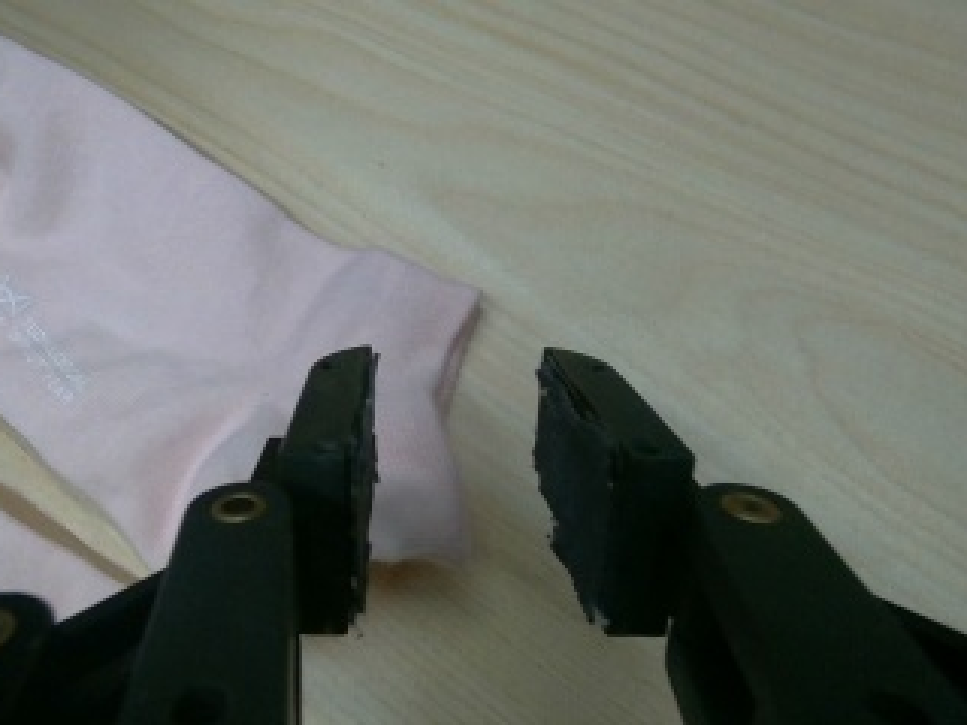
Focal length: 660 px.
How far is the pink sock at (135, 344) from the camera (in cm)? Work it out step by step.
Physical size ≈ 8.2 cm
Endpoints: (65, 474), (227, 174)
Size in pixels = √((227 - 65)² + (474 - 174)²) = 341 px
Depth = focal length · physical size / size in pixels = 660 · 8.2 / 341 = 15.9 cm
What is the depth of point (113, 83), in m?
0.187
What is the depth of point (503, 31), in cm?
17.6
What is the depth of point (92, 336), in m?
0.159
